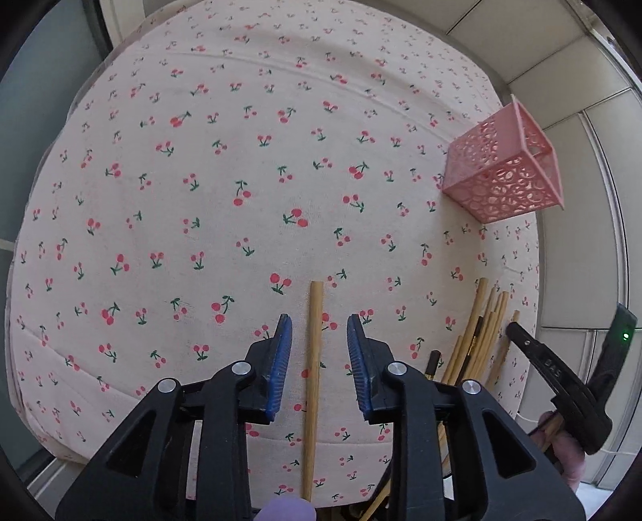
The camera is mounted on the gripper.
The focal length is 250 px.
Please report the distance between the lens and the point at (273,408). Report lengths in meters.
0.07 m
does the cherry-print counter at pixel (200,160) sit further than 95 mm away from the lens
Yep
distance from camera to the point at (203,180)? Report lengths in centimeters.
15 cm
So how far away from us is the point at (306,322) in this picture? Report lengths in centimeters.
16 cm
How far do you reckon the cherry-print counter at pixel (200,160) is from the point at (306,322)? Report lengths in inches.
5 in
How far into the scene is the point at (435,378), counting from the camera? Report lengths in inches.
7 in
